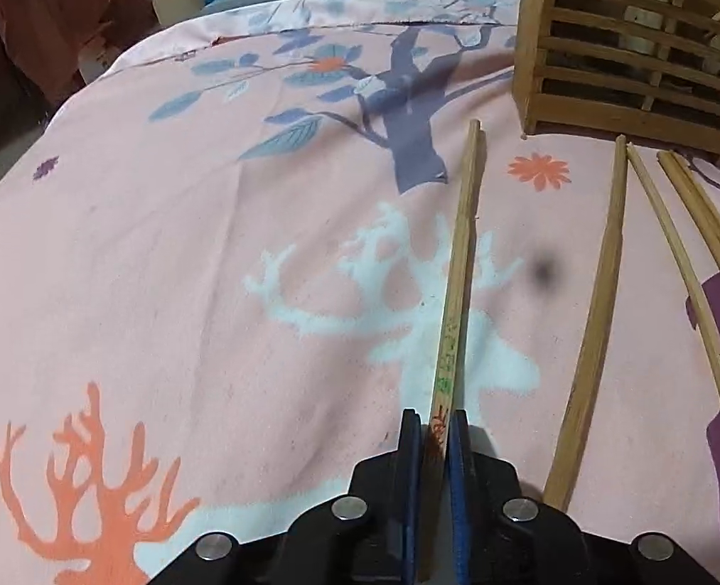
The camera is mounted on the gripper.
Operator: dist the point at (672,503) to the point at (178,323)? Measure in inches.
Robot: 7.2 inches
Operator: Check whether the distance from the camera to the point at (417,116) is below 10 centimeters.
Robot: No.
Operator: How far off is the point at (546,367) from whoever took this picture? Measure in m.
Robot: The camera is 0.131 meters from the point at (546,367).
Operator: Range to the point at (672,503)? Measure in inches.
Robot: 3.8 inches.
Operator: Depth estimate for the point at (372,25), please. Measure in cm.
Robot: It's 33.1 centimeters away.
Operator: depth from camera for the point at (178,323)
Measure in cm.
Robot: The point at (178,323) sits about 15.6 centimeters away.
